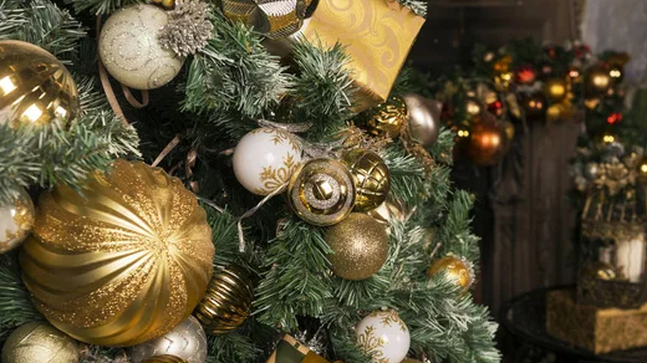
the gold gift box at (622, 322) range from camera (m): 2.48
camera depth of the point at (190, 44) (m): 1.48
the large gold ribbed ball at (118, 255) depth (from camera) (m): 1.44
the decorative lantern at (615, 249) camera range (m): 2.50
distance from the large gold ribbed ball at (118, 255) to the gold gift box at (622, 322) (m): 1.29
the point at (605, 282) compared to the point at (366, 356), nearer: point at (366, 356)
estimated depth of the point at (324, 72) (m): 1.54
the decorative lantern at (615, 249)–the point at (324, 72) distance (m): 1.12
